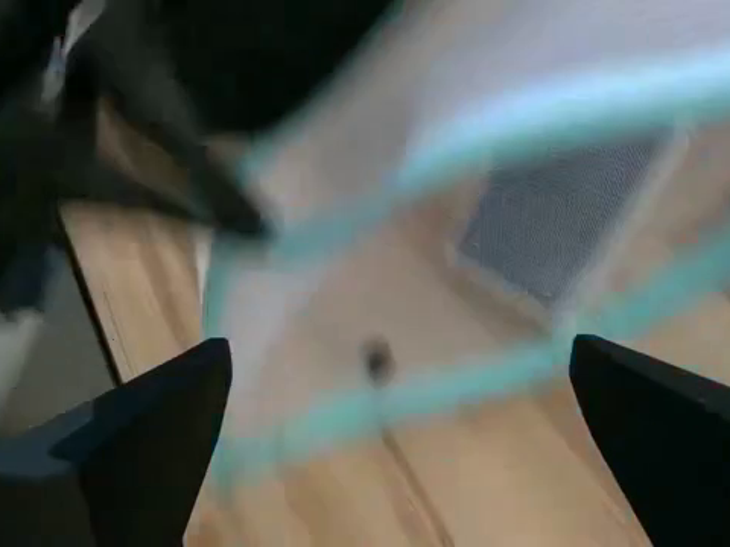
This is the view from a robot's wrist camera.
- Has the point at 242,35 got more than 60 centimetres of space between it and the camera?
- No.
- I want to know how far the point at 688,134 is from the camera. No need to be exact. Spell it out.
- Nineteen centimetres.
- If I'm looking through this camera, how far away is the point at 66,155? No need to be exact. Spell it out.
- Thirteen centimetres.
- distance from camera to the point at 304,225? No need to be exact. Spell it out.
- Thirty-two centimetres.
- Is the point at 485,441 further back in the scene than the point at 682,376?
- Yes.
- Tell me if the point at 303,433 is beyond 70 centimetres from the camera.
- No.
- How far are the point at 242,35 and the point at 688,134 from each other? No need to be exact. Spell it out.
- Twenty-three centimetres.
